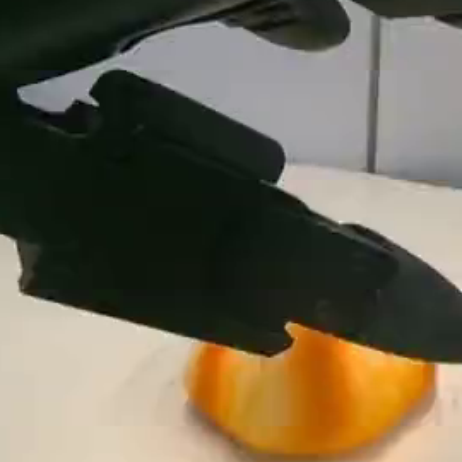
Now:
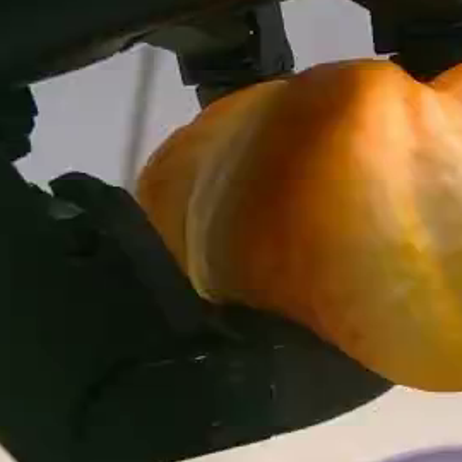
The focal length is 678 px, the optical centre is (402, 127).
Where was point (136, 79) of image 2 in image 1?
[372, 48]
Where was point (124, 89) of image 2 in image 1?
[363, 57]
